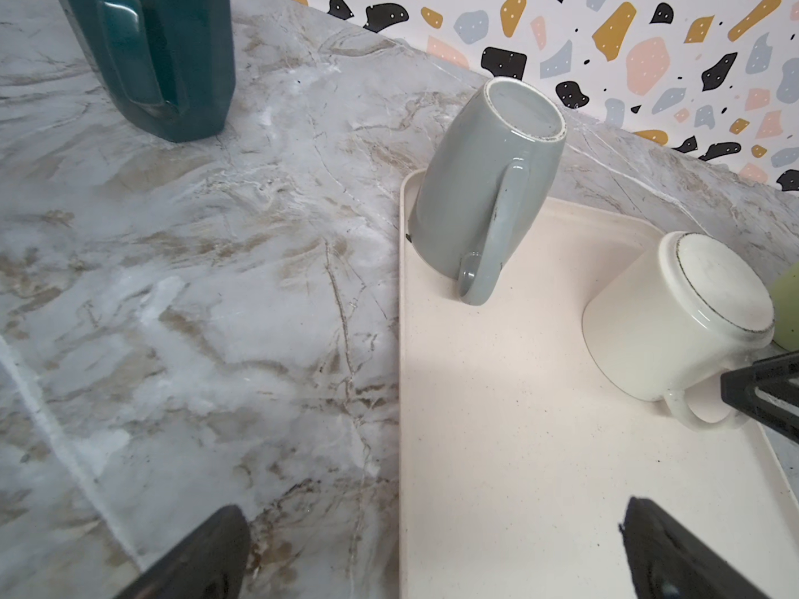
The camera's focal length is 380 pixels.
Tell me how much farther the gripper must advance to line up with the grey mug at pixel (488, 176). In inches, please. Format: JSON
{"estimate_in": 6.0}
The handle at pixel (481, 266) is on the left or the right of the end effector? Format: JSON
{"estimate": "right"}
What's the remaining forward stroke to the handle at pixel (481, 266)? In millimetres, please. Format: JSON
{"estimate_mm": 138}
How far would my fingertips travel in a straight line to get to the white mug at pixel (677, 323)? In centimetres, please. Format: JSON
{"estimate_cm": 18.4}
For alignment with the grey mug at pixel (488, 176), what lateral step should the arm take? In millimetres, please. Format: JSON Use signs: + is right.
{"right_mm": 27}
